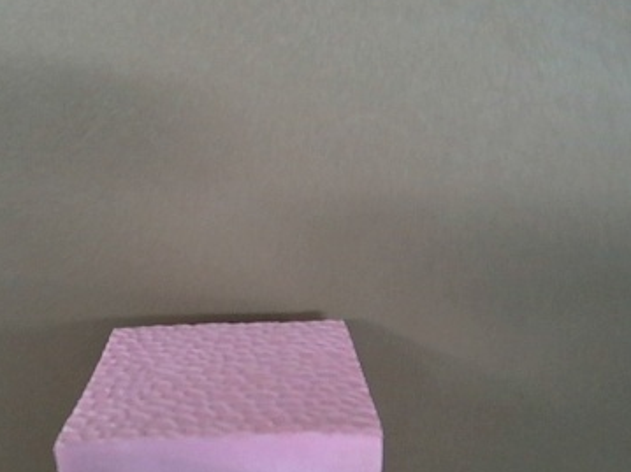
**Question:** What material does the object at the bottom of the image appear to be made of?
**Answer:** Possibly foam or sponge

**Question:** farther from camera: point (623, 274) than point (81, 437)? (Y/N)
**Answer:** Y.

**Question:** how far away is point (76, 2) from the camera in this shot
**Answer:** Approx. 16 centimeters.

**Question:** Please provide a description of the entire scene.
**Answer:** A pink block with a textured top and a smoother front face is visible at the bottom of the view, left of centre. Behind it is a plain greyish-brown surface with soft, uneven shadows. No other distinct objects are visible.

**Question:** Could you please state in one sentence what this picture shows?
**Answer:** The picture shows a pink block with a textured top against a plain greyish-brown surface.

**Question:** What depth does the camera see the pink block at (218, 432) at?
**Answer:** Approx. 12 centimeters.

